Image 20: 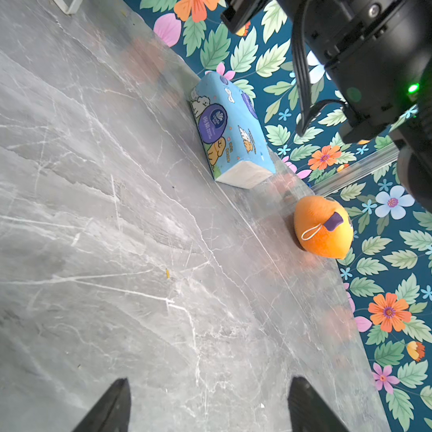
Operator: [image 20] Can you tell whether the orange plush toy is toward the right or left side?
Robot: right
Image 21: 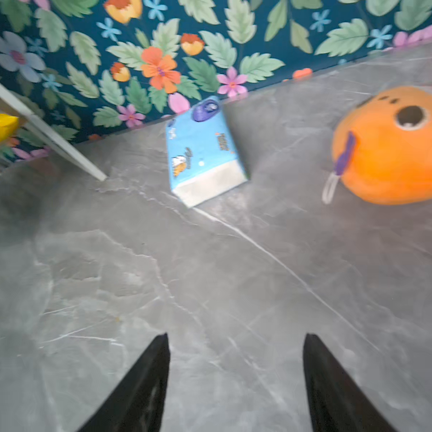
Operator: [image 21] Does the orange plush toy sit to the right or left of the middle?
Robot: right
